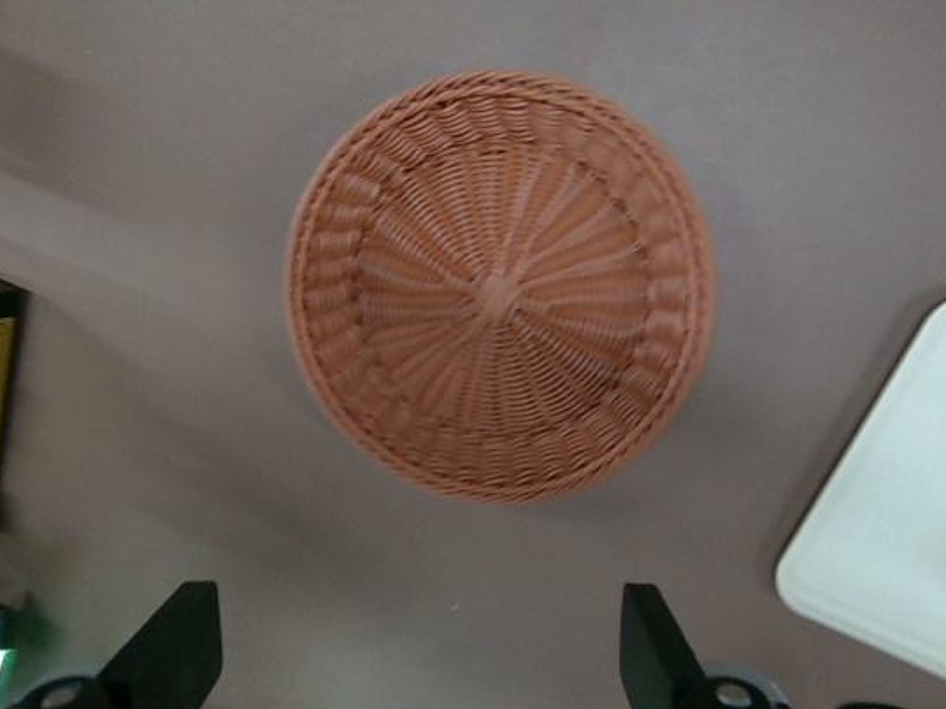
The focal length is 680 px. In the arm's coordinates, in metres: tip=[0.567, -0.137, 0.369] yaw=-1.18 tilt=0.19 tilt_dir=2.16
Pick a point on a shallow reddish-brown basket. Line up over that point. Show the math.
Shallow reddish-brown basket: pixel (501, 276)
Where the gripper would land: (548, 348)
Gap right in the image: about -0.034 m
Gap up in the image: about 0.053 m
Image right, in the arm's axes = (cos(yaw), sin(yaw)) = (cos(-1.18), sin(-1.18)) = (0.381, -0.925)
Image up, in the arm's axes = (-sin(yaw), cos(yaw)) = (0.925, 0.381)
Move = gap right * image right + gap up * image up = -0.034 * (0.381, -0.925) + 0.053 * (0.925, 0.381) = (0.036, 0.052) m
New position = tip + move = (0.567, -0.137) + (0.036, 0.052) = (0.603, -0.085) m
Length of the move = sqrt(0.036^2 + 0.052^2) = 0.063 m
Lined up before the move (within 0.02 m)? 0.063 >= 0.02, so no
